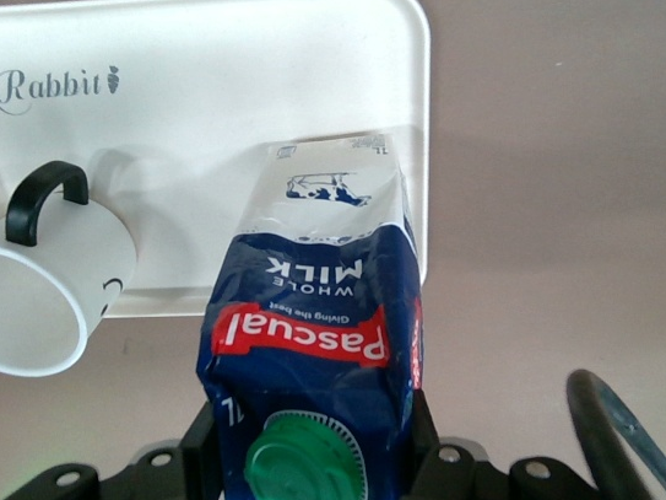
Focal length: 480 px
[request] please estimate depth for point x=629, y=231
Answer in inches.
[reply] 12.9 in
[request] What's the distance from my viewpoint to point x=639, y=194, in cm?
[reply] 31.3 cm
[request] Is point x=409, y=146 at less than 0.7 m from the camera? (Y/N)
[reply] Y
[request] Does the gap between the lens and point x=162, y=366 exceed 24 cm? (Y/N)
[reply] Y
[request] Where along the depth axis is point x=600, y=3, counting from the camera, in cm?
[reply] 25.7 cm
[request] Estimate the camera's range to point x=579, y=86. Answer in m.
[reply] 0.281 m
